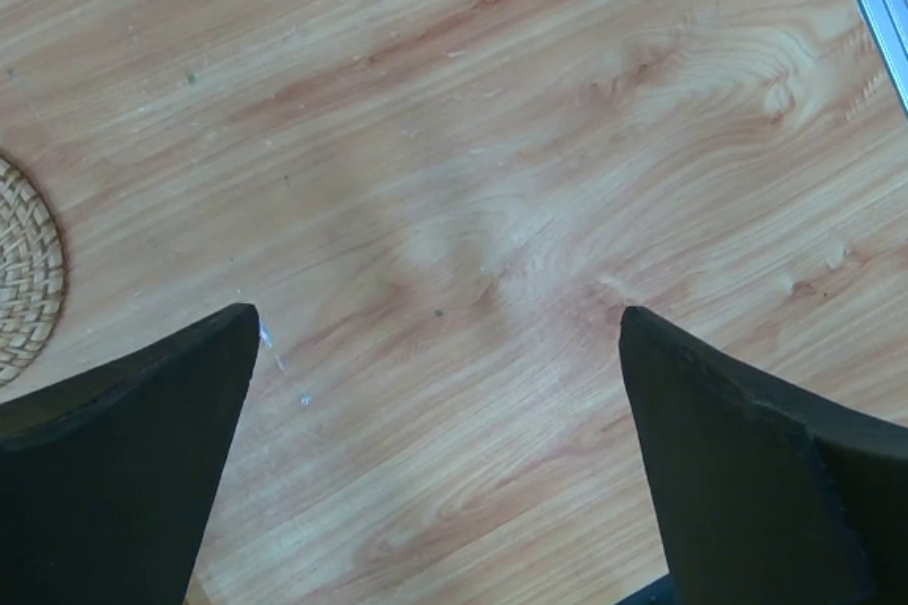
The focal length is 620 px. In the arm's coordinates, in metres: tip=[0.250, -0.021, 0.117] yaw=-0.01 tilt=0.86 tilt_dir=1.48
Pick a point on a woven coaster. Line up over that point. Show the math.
Woven coaster: pixel (13, 253)
Spot straight below the gripper: (421, 286)
Gap right in the image ~ -0.157 m
Gap up in the image ~ 0.014 m
Image right, in the arm's axes = (cos(yaw), sin(yaw)) = (cos(-0.01), sin(-0.01)) = (1.000, -0.010)
Image up, in the arm's axes = (-sin(yaw), cos(yaw)) = (0.010, 1.000)
Move = gap right * image right + gap up * image up = -0.157 * (1.000, -0.010) + 0.014 * (0.010, 1.000) = (-0.157, 0.016) m
New position = tip + move = (0.250, -0.021) + (-0.157, 0.016) = (0.093, -0.005) m
Length of the move = sqrt((-0.157)**2 + 0.016**2) = 0.158 m
Lined up to begin with (within 0.02 m)? 0.158 >= 0.02, so no
